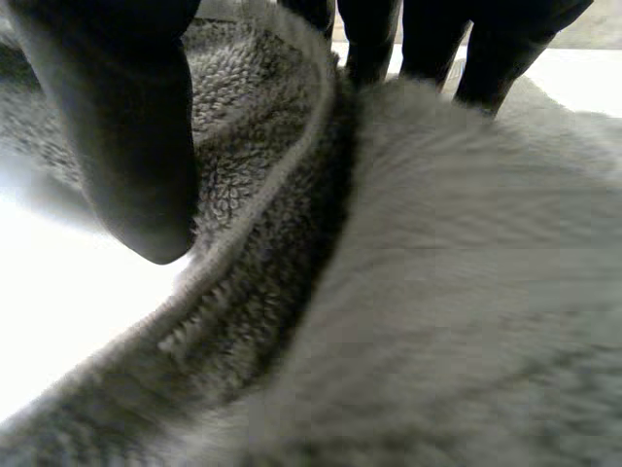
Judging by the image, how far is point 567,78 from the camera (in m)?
0.410

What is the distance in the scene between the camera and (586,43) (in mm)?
503

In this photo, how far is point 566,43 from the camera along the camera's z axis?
51.3 cm

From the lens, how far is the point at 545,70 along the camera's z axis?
43.8 cm
